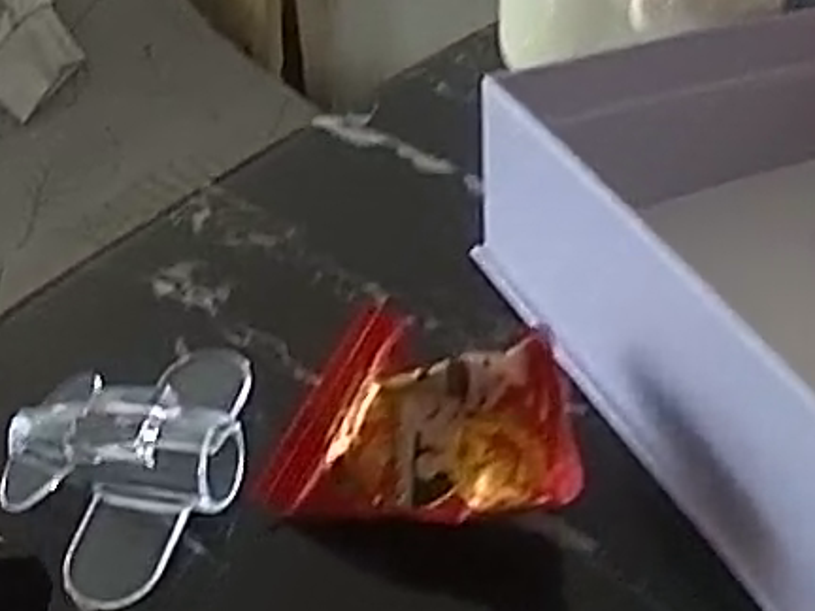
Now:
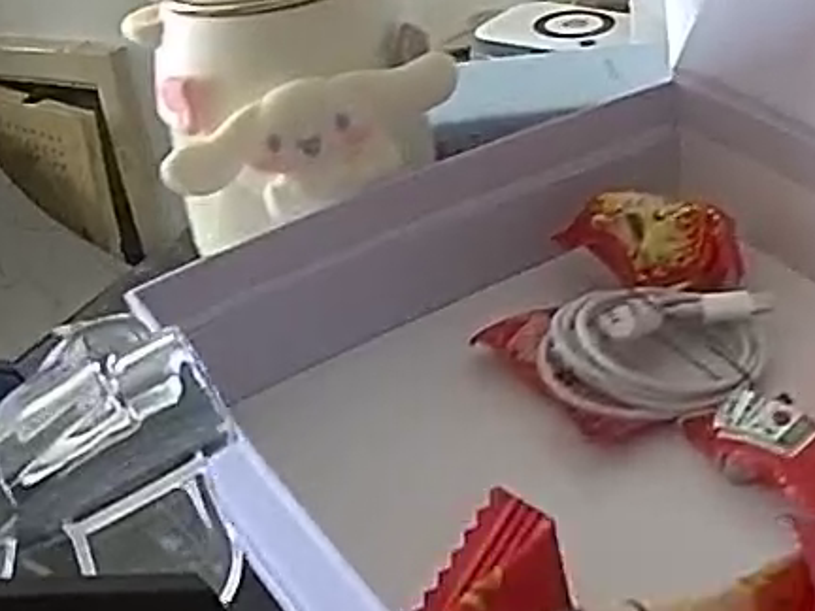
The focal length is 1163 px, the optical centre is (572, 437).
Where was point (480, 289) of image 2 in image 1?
out of view
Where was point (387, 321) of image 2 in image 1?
[731, 170]
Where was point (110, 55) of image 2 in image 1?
out of view
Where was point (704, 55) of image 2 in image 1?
out of view
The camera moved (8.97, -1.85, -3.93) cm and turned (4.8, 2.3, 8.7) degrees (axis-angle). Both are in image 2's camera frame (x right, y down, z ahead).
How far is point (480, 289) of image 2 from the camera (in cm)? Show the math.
Match in image 1: out of view, so can't triangulate
Estimated depth ≈ 42.2 cm
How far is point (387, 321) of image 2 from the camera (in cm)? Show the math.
Match in image 1: (731, 170)
Lens distortion: small
With the camera's turn undone = (731, 170) rotated by (-4.8, -2.3, -8.7) degrees = (648, 254)
Parallax in x = 648 - 387 = 261 px
Pixels from centre = 648 - 572 = 76 px
Depth = (focal length * move right - pixels from centre * move ahead) / parallax = (1163 * 8.97 - 76 * (-3.93)) / 261 = (10432.11 - (-298.68)) / 261 = 10730.79 / 261 = 41.1 cm
